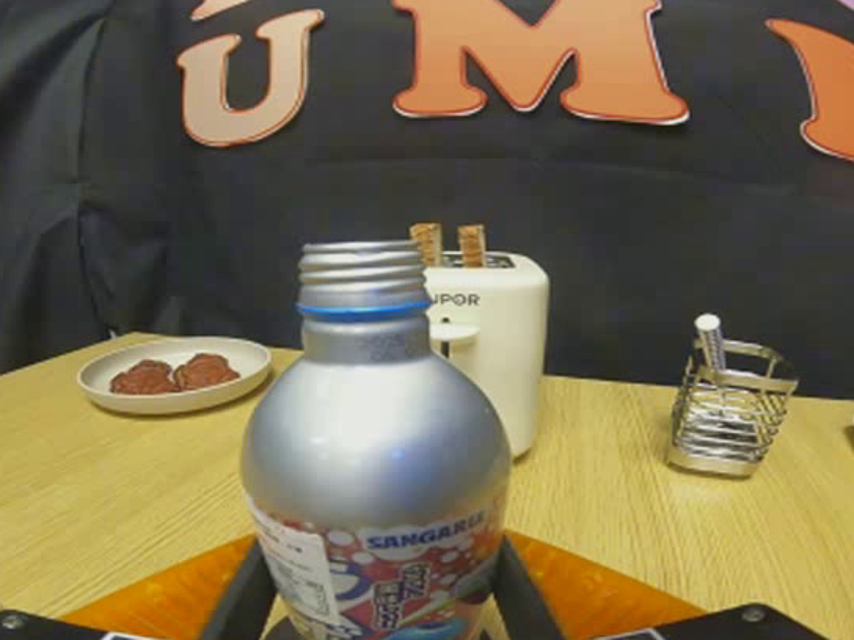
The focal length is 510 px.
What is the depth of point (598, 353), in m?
0.661
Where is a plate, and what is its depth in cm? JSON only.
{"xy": [176, 403], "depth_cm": 46.3}
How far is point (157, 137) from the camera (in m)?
0.813
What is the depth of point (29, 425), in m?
0.443
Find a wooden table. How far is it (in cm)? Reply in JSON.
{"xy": [10, 472], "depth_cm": 34.5}
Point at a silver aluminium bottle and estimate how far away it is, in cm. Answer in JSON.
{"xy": [371, 441], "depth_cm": 10.1}
